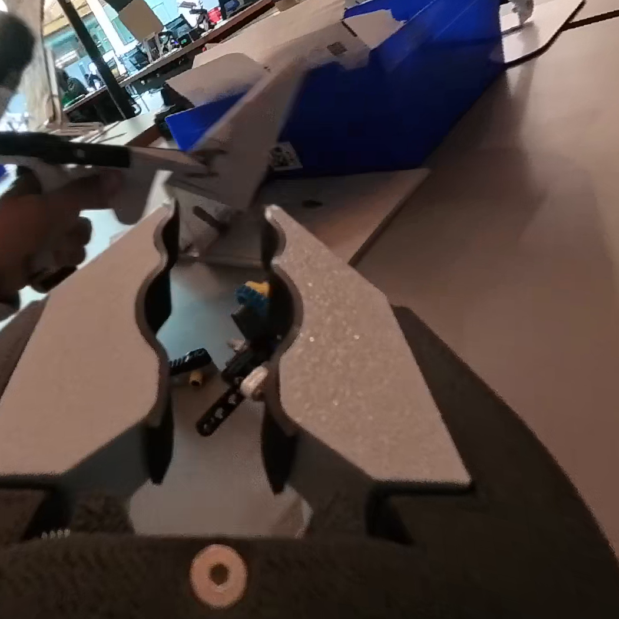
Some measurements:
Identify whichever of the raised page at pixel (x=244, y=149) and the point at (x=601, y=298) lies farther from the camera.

raised page at pixel (x=244, y=149)

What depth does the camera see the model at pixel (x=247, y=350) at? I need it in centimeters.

22.5

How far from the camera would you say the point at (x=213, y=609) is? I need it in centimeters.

5.1

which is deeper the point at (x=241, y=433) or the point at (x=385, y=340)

point at (x=241, y=433)

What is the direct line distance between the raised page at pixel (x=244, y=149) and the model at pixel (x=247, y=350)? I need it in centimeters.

20.1

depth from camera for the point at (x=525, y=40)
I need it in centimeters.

49.5

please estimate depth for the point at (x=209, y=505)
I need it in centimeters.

21.7

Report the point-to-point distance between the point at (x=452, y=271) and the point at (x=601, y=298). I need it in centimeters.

6.8

